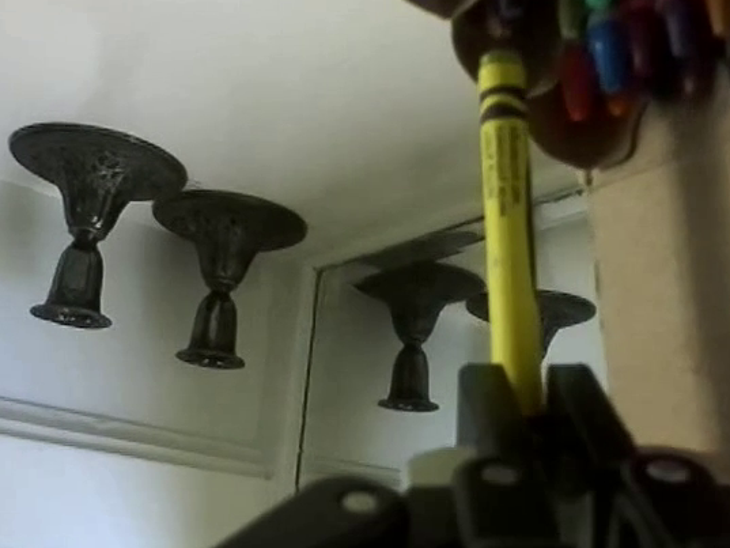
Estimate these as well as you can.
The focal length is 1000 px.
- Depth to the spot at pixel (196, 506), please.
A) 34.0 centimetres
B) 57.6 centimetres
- B
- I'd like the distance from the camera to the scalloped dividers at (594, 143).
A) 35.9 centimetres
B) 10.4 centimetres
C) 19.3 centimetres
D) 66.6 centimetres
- C
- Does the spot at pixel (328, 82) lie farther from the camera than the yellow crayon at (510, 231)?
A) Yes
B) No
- A
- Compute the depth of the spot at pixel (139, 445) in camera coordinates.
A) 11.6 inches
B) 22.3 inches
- B
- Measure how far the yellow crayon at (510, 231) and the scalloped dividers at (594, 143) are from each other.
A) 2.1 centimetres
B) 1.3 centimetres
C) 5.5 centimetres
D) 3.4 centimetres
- D
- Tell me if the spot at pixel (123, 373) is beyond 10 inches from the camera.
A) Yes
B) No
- A
